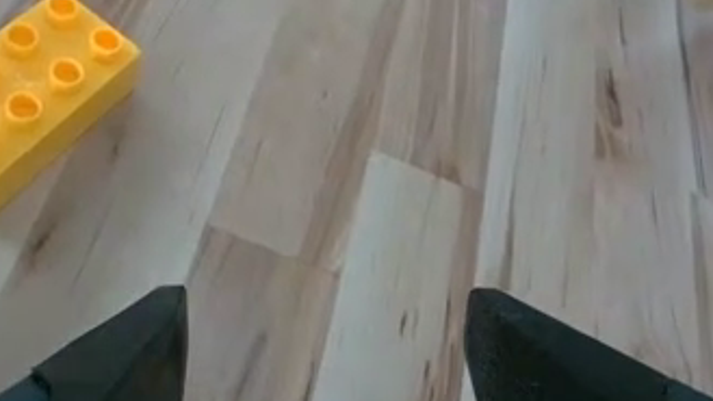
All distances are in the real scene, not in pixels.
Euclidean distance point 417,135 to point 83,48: 11.6 cm
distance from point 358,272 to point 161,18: 10.6 cm
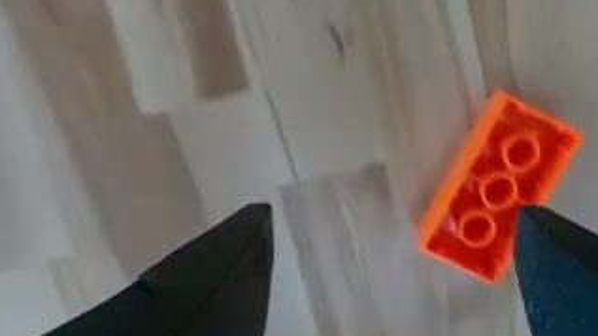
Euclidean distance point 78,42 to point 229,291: 18.6 cm
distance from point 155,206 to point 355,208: 7.9 cm
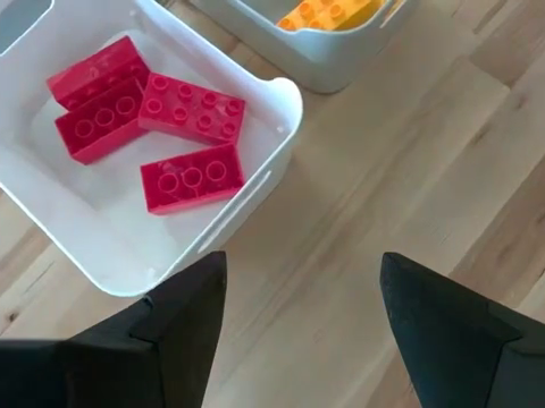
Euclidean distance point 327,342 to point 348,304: 2.8 cm
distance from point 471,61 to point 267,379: 26.3 cm
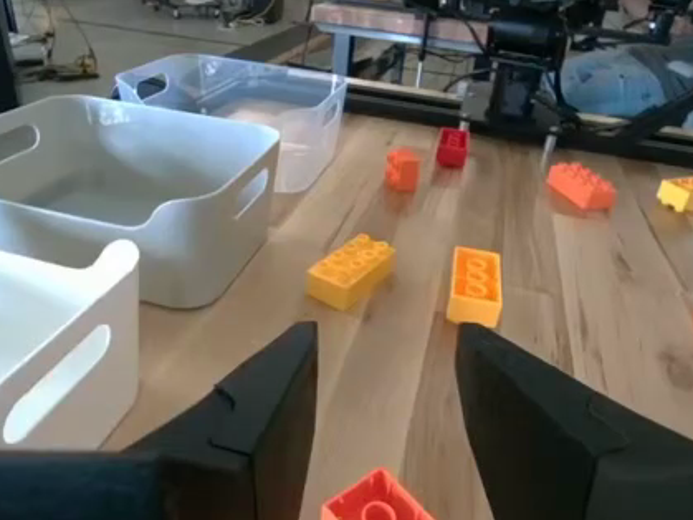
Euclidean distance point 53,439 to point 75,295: 8.4 cm
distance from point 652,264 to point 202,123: 37.5 cm
